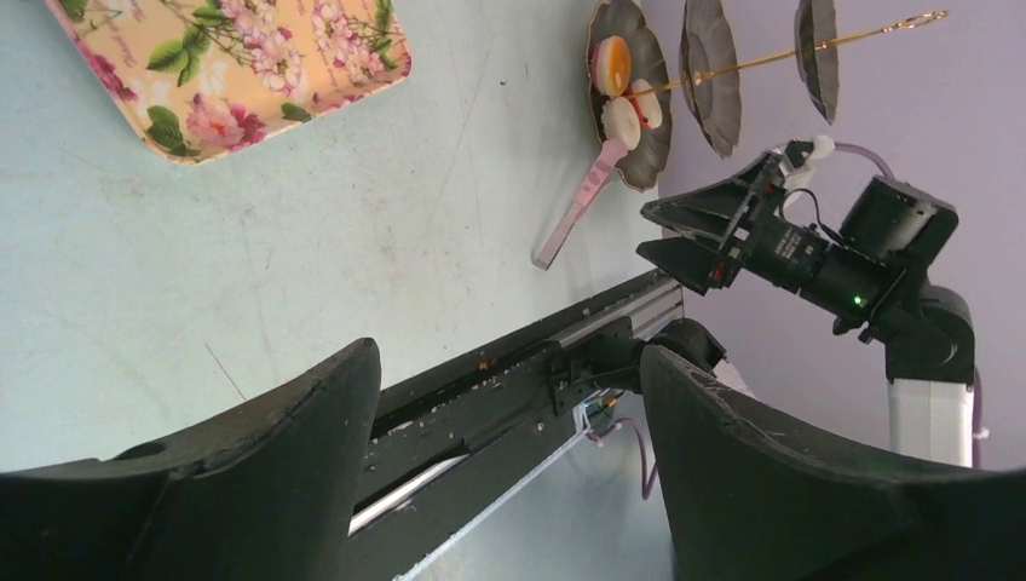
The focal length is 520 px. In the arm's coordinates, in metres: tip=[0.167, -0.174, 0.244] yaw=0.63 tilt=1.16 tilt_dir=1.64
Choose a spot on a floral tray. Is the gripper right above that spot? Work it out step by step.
Floral tray: pixel (223, 72)
Spot straight below the gripper: (189, 323)
Offset right in the picture ≈ 0.016 m
Offset up in the picture ≈ 0.152 m
Picture right, in the arm's axes = (cos(yaw), sin(yaw)) = (cos(0.63), sin(0.63)) = (0.808, 0.589)
Picture up, in the arm's axes = (-sin(yaw), cos(yaw)) = (-0.589, 0.808)
Move = offset right × picture right + offset up × picture up = 0.016 × (0.808, 0.589) + 0.152 × (-0.589, 0.808) = (-0.077, 0.132) m
Target = tip + move = (0.167, -0.174) + (-0.077, 0.132) = (0.090, -0.042) m
Distance to move = √((-0.077)² + 0.132²) = 0.153 m
Lined up (within 0.02 m)? 0.153 ≥ 0.02, so no
